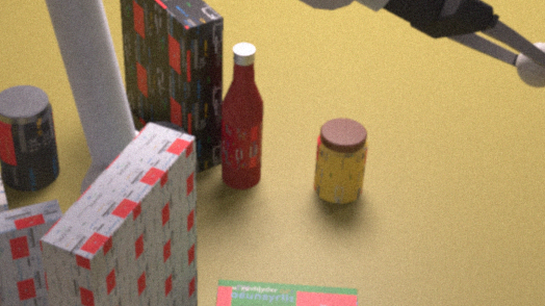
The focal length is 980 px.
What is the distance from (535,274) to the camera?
135.6 cm

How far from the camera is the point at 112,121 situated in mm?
1191

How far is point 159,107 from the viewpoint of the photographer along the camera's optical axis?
4.900 ft

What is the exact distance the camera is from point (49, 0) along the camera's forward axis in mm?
1092

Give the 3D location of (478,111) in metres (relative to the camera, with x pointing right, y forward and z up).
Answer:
(0.341, 1.641, 0.068)

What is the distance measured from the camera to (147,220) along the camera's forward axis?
3.311ft

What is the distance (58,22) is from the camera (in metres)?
1.10

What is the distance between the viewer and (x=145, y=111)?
1552 mm

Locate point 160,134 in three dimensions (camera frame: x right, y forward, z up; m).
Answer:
(-0.122, 1.065, 0.020)

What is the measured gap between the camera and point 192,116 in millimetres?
1416

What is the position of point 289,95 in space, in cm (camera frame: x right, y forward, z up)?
(2.9, 165.8, 9.8)

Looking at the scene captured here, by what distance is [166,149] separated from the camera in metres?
1.05
